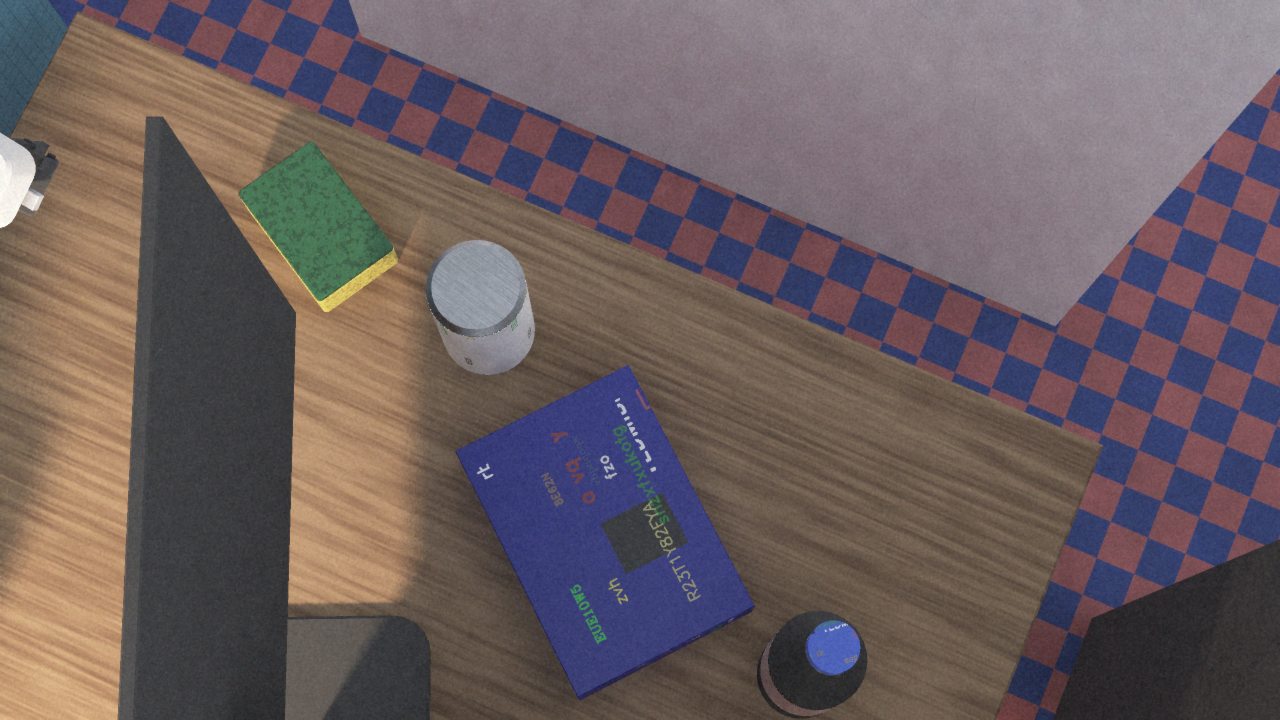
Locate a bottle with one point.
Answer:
(812, 665)

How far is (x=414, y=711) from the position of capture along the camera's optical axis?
1.311 meters

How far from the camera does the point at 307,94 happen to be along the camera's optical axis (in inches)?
85.05

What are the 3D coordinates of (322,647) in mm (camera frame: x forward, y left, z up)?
(1321, 218, -197)

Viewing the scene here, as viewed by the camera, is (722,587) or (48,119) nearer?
(722,587)

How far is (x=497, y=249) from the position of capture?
126.9cm

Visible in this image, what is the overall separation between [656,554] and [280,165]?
0.385 meters

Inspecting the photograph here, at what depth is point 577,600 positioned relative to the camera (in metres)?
1.299

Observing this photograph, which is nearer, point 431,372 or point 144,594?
point 144,594

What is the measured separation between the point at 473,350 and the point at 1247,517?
1.086 metres

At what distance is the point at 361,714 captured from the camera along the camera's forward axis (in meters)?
1.311

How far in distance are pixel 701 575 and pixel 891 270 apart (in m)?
0.880

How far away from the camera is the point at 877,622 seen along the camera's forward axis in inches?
52.60

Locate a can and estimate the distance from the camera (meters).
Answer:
[481, 306], 1.261 meters

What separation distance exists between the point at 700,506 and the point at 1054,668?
0.836 meters

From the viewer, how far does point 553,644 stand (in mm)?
1292

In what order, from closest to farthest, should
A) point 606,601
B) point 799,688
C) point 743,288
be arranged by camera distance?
point 799,688, point 606,601, point 743,288

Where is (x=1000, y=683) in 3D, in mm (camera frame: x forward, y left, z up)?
(1327, -248, -223)

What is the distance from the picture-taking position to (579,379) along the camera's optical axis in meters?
1.375
